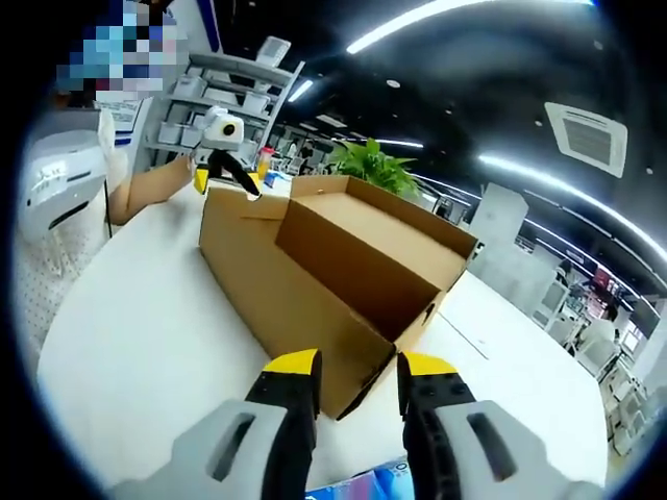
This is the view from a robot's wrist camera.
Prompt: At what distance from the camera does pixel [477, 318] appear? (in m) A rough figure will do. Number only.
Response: 0.44

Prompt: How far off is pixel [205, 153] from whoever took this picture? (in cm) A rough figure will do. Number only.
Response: 28

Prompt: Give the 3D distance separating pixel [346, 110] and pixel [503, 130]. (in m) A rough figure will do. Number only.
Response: 3.38

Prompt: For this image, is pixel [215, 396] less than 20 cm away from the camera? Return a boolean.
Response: True

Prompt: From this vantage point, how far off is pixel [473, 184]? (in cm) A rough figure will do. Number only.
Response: 459

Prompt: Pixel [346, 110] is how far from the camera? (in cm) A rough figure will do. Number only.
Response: 419

